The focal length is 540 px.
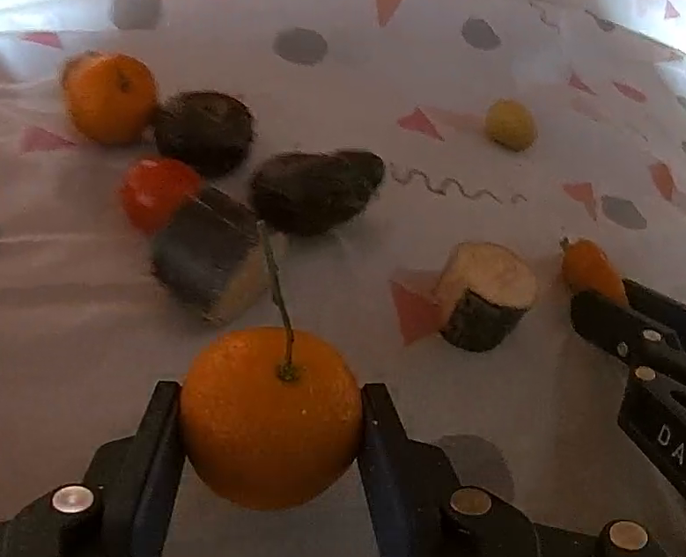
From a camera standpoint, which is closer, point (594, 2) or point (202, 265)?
point (202, 265)

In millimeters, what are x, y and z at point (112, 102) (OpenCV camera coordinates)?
(-90, -70, 192)

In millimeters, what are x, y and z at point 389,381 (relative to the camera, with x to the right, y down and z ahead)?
(15, 32, 168)

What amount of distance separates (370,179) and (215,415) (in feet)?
0.383

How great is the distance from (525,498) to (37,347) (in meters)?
0.155

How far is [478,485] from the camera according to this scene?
150 millimetres

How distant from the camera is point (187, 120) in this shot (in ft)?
0.663

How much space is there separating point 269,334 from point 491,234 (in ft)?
0.487

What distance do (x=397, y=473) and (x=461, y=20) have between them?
348 mm

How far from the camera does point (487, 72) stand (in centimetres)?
33.4

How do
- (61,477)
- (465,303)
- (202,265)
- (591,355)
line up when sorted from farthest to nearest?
(591,355), (465,303), (202,265), (61,477)

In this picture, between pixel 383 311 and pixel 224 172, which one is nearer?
pixel 383 311

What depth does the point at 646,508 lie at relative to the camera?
15.5cm

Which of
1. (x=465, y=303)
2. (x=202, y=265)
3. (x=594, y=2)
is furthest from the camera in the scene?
(x=594, y=2)

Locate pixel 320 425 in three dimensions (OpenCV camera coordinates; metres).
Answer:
(-0.004, 0.028, 0.100)

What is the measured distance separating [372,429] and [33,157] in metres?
0.180

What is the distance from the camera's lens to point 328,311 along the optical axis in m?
0.181

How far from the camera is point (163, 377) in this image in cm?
14.9

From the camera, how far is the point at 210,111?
0.209 m

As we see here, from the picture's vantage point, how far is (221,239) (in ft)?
0.496

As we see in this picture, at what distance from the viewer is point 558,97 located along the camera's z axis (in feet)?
1.126

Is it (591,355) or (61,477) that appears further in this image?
(591,355)

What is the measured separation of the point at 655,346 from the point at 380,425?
11.2 cm
